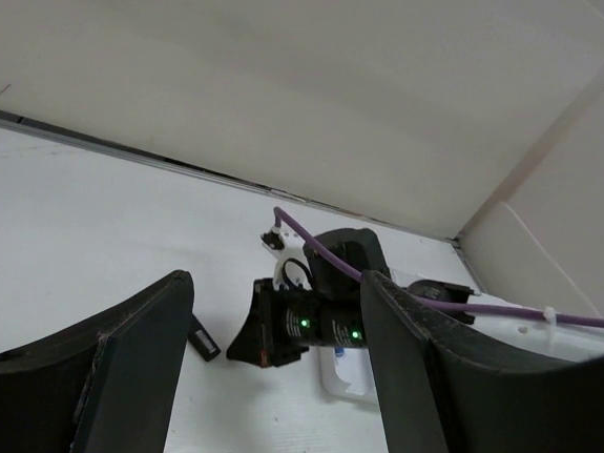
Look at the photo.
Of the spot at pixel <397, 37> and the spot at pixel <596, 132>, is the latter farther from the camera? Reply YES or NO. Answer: YES
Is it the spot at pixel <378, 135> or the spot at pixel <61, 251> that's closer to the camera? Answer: spot at pixel <61, 251>
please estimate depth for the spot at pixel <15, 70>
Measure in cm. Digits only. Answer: 60.6
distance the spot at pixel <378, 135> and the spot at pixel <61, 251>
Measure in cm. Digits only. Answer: 60.1
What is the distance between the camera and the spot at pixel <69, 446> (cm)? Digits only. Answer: 6.7
